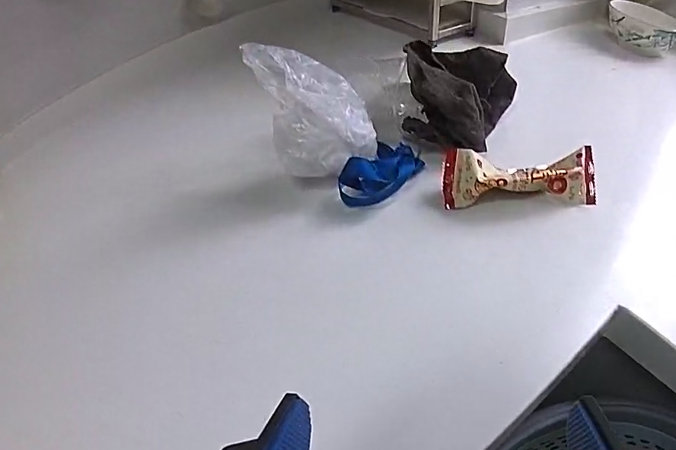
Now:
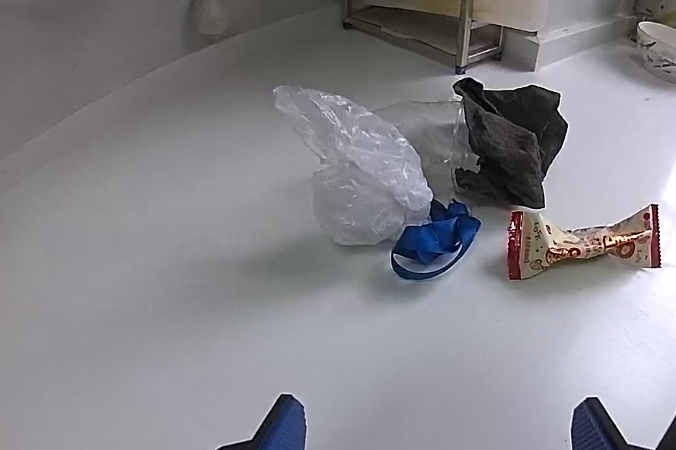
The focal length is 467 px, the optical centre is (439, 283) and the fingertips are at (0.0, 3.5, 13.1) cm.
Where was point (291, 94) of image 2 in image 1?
[255, 50]
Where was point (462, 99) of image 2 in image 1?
[407, 56]
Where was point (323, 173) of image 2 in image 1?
[281, 116]
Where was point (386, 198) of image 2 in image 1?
[333, 136]
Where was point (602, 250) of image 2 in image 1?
[530, 183]
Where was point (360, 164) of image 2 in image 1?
[309, 105]
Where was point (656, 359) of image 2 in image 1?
[580, 283]
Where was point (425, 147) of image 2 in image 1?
[381, 102]
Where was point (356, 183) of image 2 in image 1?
[307, 122]
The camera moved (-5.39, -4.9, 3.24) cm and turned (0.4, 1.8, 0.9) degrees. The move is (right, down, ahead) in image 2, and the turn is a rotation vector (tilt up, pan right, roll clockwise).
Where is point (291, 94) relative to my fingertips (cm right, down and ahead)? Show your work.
Match in image 1: (255, 50)
Lens distortion: too large to triangulate
Depth ~ 22.7 cm
Right of the camera ~ -7.9 cm
Down from the camera ~ -10.1 cm
From the fingertips = (right, down, depth) - fingertips = (-7.9, -10.1, 22.7) - (0.0, 3.5, 13.1) = (-7.9, -13.6, 9.6) cm
Between the fingers? no
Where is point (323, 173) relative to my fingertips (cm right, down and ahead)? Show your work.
Match in image 1: (281, 116)
Lens distortion: too large to triangulate
Depth ~ 26.6 cm
Right of the camera ~ -6.9 cm
Down from the camera ~ -6.5 cm
From the fingertips = (right, down, depth) - fingertips = (-6.9, -6.5, 26.6) - (0.0, 3.5, 13.1) = (-6.9, -10.0, 13.5) cm
Between the fingers? no
